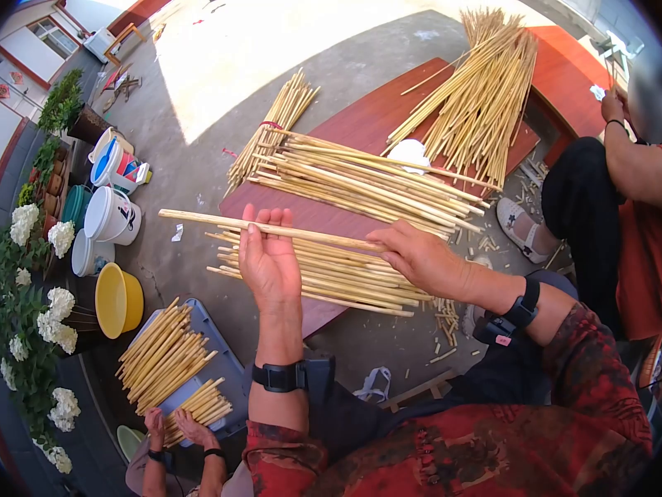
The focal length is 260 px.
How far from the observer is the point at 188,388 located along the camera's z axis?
59.2cm

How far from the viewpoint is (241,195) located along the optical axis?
682mm

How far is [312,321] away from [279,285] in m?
0.293

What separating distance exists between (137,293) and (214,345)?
0.507 metres

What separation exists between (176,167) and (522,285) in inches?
53.71

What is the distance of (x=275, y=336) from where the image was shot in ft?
0.942

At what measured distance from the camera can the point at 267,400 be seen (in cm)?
26.9

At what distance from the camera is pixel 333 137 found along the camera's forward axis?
659 millimetres

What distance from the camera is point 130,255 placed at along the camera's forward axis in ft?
3.387

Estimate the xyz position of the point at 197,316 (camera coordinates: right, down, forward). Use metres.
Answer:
(-0.491, 0.254, 0.826)

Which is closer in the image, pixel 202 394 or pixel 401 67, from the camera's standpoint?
pixel 202 394

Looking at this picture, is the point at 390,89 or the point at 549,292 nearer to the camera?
the point at 549,292

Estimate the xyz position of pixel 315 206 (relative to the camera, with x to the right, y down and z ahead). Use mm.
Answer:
(-39, -103, 623)

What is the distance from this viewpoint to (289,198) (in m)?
0.640

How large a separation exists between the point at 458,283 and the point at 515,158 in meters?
0.526

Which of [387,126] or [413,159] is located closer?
[413,159]

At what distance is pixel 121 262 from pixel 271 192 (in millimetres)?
1077

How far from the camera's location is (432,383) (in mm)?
617

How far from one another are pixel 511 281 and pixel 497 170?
0.415 m

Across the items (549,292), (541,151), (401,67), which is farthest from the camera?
(401,67)

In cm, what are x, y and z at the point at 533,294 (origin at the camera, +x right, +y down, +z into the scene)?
(24.5, 5.6, 23.2)

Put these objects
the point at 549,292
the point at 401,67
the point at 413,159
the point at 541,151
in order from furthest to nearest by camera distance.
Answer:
the point at 401,67, the point at 541,151, the point at 413,159, the point at 549,292

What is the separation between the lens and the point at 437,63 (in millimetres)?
632
